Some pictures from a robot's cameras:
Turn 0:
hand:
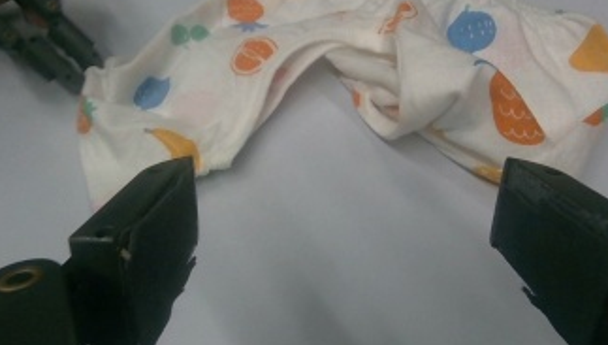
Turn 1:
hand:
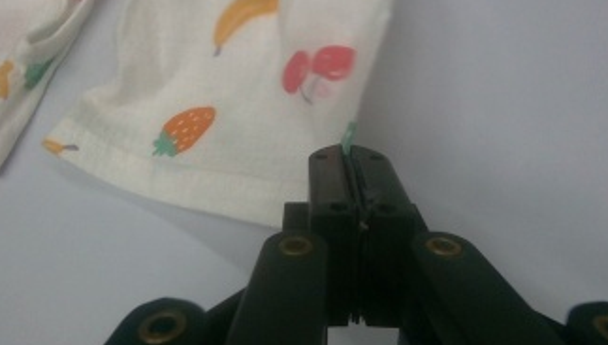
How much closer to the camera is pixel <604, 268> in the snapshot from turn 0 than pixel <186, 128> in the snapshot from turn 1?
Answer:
10.6 cm
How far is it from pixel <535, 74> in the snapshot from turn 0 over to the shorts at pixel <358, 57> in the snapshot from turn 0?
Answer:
About 8.7 cm
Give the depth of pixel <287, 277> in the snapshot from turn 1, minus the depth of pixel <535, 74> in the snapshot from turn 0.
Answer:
-13.0 cm
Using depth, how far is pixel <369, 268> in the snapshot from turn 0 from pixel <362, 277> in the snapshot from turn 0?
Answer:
About 0.5 cm
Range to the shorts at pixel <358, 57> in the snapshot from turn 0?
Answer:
About 21.3 cm
